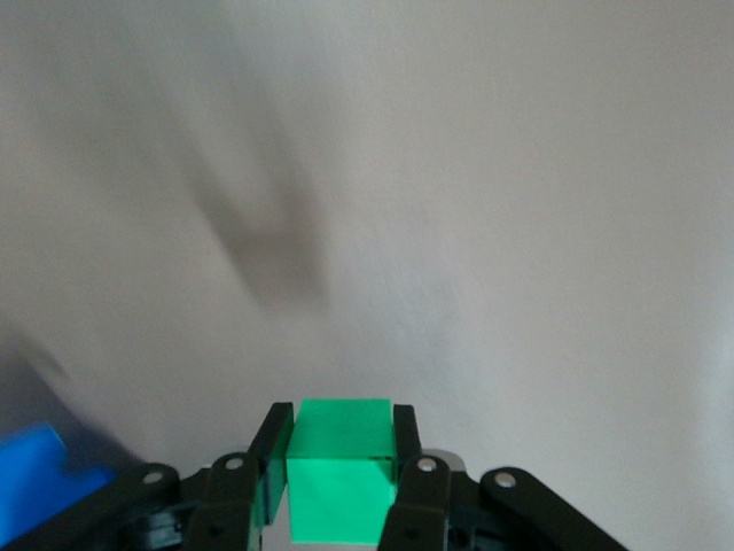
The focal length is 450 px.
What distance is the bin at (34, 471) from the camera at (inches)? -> About 8.1 in
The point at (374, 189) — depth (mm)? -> About 213 mm
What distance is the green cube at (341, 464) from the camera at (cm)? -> About 13.0 cm
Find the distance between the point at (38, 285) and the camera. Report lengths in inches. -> About 8.4 in
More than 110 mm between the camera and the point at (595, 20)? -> Yes
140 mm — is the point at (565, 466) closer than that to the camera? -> No
